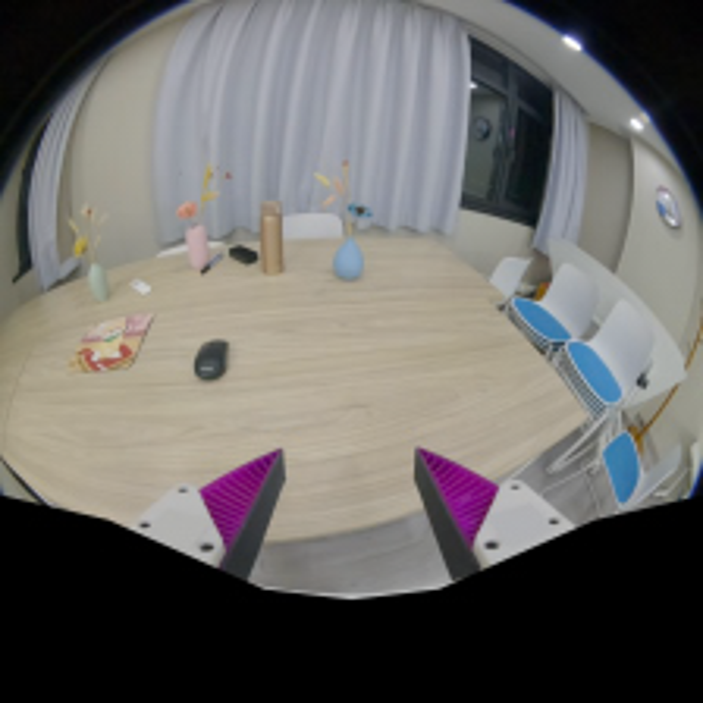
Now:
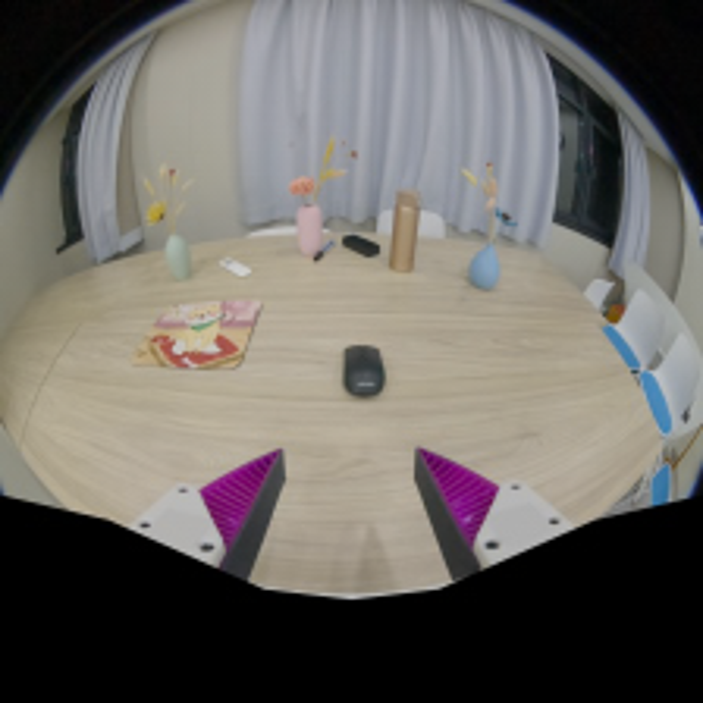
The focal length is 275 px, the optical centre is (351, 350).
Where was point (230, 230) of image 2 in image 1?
[149, 250]
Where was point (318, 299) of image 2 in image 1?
[194, 307]
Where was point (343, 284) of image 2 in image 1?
[218, 291]
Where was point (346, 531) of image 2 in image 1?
[184, 479]
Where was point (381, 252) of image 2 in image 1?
[258, 259]
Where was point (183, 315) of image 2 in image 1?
[100, 331]
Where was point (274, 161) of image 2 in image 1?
[183, 183]
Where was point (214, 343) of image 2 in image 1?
[118, 350]
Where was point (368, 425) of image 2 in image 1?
[208, 400]
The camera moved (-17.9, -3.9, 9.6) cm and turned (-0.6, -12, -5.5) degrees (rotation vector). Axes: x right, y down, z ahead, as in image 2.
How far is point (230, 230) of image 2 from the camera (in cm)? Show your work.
In image 1: (149, 250)
Lens distortion: too large to triangulate
Depth by eye ≈ 123.6 cm
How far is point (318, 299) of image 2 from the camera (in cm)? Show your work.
In image 1: (194, 307)
Lens distortion: too large to triangulate
Depth by eye ≈ 58.0 cm
